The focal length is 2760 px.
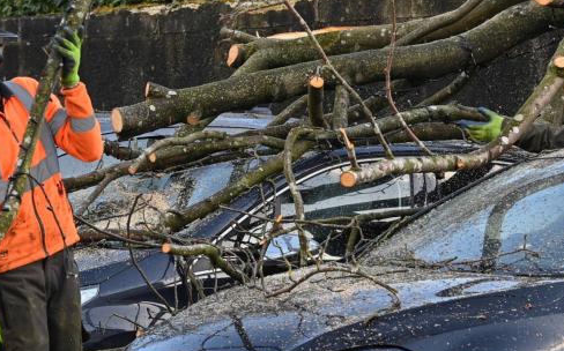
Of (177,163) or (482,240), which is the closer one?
(482,240)

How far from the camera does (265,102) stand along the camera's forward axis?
15.3 metres

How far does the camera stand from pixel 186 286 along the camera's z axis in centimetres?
1282

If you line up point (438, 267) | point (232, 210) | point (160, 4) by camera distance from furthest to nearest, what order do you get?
point (160, 4)
point (232, 210)
point (438, 267)

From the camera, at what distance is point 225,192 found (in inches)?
516

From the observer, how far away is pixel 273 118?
49.6ft

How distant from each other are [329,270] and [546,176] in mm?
1064

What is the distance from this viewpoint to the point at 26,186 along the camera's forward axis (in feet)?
33.6

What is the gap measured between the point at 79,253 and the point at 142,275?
0.89m

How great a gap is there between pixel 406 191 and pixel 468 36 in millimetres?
2727

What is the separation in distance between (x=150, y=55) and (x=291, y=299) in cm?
1457

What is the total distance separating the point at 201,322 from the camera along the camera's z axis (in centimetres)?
1047

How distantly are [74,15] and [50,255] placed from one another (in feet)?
3.26

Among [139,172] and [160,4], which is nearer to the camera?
[139,172]

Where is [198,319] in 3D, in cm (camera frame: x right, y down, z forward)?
(-32, 55, 1060)

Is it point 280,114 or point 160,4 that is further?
point 160,4

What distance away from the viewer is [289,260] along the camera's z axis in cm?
1283

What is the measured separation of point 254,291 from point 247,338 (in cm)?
114

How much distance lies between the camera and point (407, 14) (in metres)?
21.2

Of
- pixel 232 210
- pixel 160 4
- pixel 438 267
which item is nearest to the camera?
pixel 438 267

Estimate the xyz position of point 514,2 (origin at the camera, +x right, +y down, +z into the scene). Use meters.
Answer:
(1.44, -1.07, 17.08)

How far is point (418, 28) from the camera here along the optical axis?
16820 mm

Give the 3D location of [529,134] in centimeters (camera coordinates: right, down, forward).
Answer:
(119, -20, 1330)
